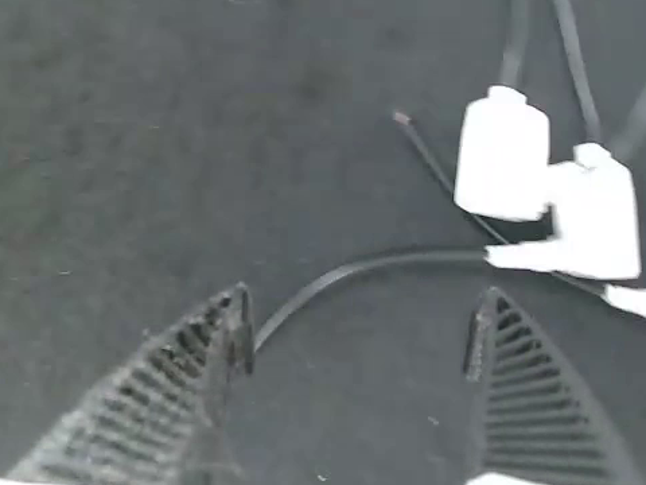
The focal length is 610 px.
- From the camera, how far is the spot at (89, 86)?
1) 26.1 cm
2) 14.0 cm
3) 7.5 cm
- 1
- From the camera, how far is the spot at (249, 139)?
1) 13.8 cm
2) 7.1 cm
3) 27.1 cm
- 3
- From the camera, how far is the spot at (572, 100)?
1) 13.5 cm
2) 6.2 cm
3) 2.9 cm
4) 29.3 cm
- 4
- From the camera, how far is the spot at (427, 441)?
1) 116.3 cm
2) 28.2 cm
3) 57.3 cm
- 2
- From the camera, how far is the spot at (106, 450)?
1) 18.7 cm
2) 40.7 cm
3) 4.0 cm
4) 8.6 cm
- 4
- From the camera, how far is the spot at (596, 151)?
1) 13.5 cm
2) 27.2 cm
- 2
